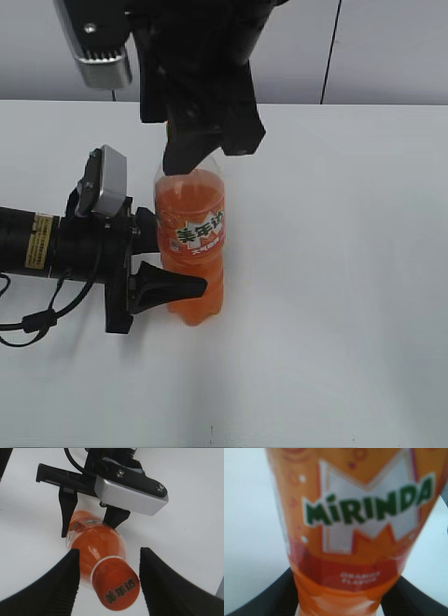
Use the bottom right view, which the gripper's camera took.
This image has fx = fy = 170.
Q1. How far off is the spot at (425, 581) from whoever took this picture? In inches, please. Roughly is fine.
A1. 8

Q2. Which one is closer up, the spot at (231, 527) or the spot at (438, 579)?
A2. spot at (438, 579)

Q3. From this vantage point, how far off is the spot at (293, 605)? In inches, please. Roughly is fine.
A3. 4

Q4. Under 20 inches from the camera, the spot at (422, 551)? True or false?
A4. true

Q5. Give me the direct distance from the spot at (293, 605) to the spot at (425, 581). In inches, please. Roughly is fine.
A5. 6

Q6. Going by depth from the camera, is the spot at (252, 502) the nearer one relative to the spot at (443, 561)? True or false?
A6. false

